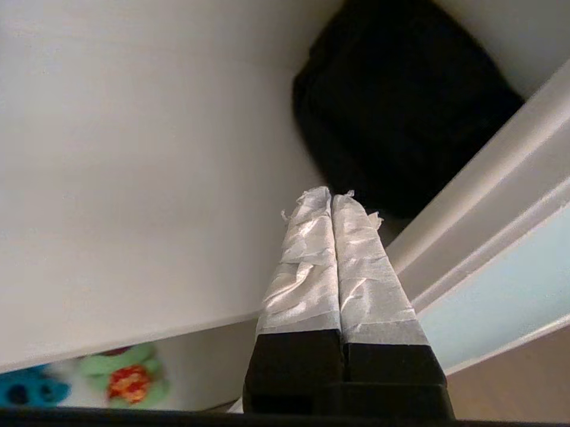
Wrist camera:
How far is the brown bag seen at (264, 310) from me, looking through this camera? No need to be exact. not in the image
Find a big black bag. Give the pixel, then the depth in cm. (403, 100), 56 centimeters
